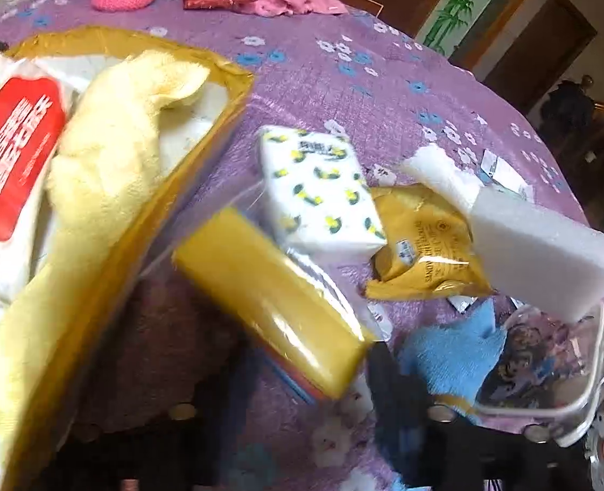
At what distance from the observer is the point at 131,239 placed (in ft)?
0.274

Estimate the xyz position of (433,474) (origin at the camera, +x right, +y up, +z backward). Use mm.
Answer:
(32, -56, -62)

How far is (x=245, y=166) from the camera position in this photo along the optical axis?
17.0 cm

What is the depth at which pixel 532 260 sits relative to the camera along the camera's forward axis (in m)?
0.111

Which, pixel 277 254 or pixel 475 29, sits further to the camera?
pixel 475 29

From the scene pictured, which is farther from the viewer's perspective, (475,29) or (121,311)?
(475,29)

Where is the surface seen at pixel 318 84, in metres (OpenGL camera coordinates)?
(0.013, 0.138, -0.260)

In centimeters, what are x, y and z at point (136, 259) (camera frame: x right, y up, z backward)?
(-5.0, -0.4, -9.2)

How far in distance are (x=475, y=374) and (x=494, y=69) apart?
501.0cm

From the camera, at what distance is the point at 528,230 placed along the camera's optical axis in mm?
103

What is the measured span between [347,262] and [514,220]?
77mm

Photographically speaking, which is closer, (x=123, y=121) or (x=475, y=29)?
(x=123, y=121)

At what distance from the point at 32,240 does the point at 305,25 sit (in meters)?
0.385

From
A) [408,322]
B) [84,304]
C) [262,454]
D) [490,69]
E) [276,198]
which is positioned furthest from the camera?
[490,69]

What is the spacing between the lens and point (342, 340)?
110 millimetres

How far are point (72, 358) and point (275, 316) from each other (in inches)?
2.58

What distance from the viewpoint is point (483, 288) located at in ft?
0.490

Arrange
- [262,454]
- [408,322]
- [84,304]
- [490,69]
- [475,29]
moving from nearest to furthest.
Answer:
[84,304] → [262,454] → [408,322] → [475,29] → [490,69]

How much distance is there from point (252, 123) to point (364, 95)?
14.1 cm

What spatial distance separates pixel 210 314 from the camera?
0.124m

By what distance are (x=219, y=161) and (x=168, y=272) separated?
0.068 m

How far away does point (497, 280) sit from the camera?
0.465 ft

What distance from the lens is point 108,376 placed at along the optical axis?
96 millimetres
